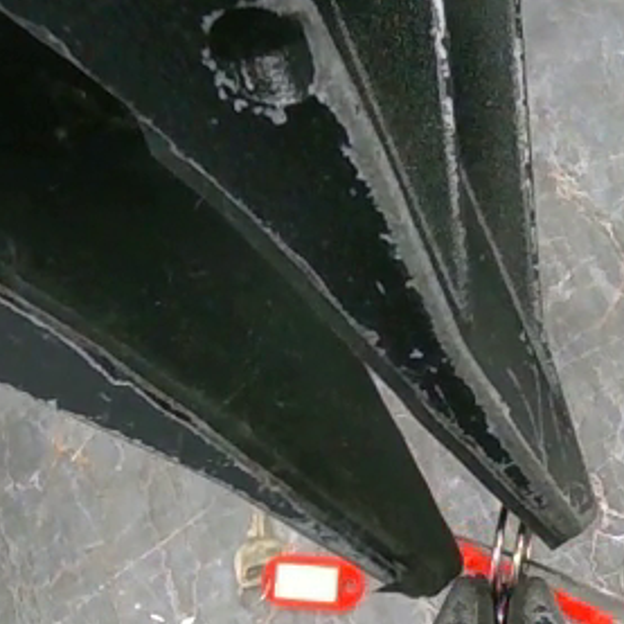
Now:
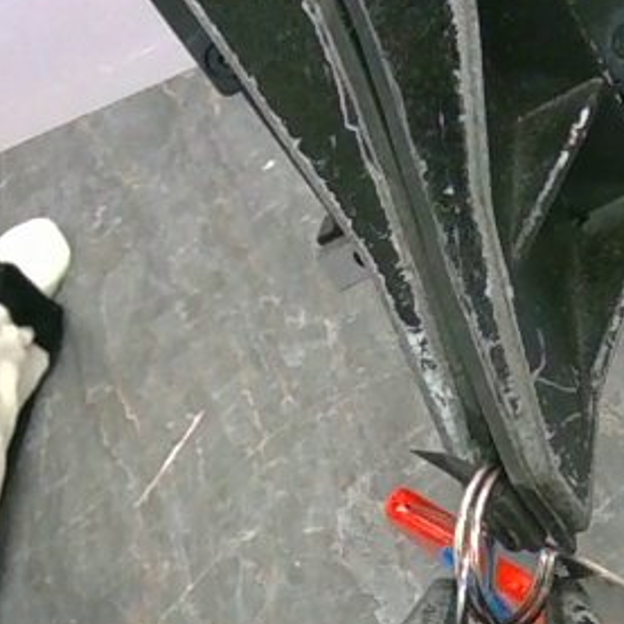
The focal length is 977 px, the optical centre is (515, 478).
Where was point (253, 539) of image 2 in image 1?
hidden
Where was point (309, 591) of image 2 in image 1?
hidden
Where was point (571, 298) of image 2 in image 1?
moved
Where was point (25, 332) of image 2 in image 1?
out of view
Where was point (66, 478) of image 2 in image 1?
out of view
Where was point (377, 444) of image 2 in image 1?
hidden
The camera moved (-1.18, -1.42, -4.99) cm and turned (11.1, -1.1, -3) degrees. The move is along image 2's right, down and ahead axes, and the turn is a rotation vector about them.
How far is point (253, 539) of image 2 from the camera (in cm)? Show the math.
In image 1: hidden, so can't triangulate
Depth ~ 54.0 cm
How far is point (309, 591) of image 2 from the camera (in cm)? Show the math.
In image 1: hidden, so can't triangulate
Depth ~ 51.0 cm
